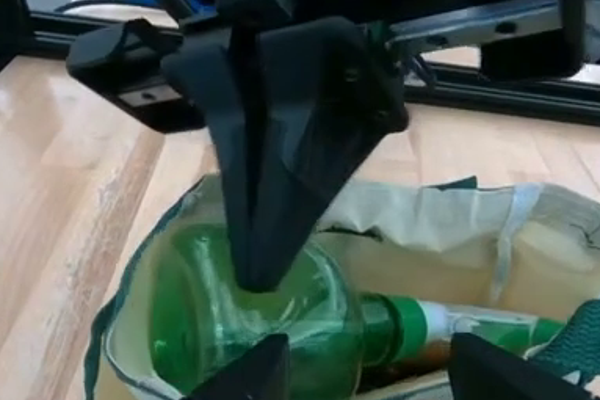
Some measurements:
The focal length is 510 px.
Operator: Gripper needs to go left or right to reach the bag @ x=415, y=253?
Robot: right
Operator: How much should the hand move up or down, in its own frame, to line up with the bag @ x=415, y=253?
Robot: 24 millimetres down
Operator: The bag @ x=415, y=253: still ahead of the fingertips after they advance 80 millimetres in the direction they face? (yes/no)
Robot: yes
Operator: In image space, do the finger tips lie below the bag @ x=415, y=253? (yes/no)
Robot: yes
